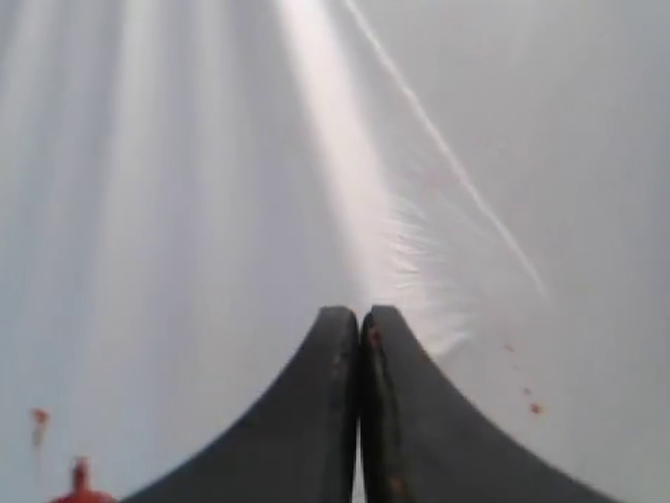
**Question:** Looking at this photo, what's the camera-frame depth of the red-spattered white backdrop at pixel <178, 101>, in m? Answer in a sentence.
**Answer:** The estimated depth of the red-spattered white backdrop at pixel <178, 101> from the camera is 0.741 m.

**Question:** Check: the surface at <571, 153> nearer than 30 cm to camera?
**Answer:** No

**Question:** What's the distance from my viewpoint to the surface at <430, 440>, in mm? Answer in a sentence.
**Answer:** The surface at <430, 440> sits 75 mm from the camera.

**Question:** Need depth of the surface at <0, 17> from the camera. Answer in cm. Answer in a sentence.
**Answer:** From the lens, the surface at <0, 17> is about 76.8 cm away.

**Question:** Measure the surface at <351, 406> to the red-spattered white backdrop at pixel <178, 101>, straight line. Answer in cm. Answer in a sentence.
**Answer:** The surface at <351, 406> and the red-spattered white backdrop at pixel <178, 101> sit about 69.0 cm from each other.

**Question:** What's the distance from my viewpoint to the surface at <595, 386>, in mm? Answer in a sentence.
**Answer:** The z-distance from the camera to the surface at <595, 386> is 691 mm.

